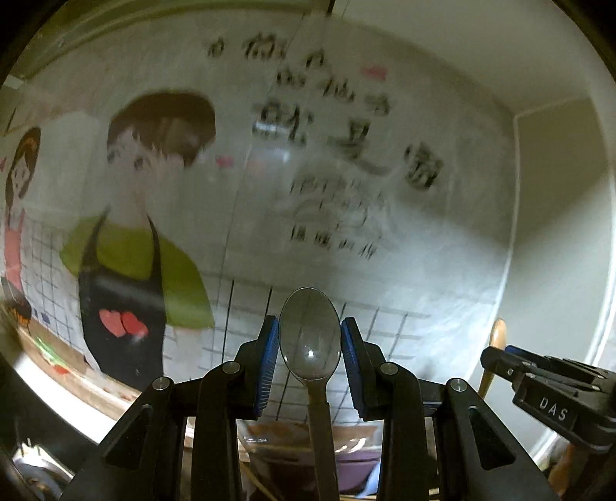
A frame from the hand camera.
How much deeper does pixel (x=434, y=333) sit in the image than pixel (x=193, y=174)?
A: 4.0 cm B: 6.2 cm
B
How much deeper does pixel (x=501, y=286) sit in the image than pixel (x=382, y=177)?
A: 9.7 cm B: 4.6 cm
B
How much deeper does pixel (x=426, y=352) sit in the image than pixel (x=189, y=316)?
A: 2.6 cm B: 4.5 cm
B
How far from pixel (x=382, y=177) is pixel (x=501, y=286)?
A: 14.3 cm B: 49.9 cm C: 26.7 cm D: 7.6 cm
C
I'd like the distance from the camera to pixel (x=408, y=149).
A: 10.5 cm B: 23.9 cm C: 15.9 cm
B
From pixel (x=426, y=352), how far is pixel (x=193, y=174)?
A: 36.5 cm B: 8.7 cm C: 17.8 cm
A
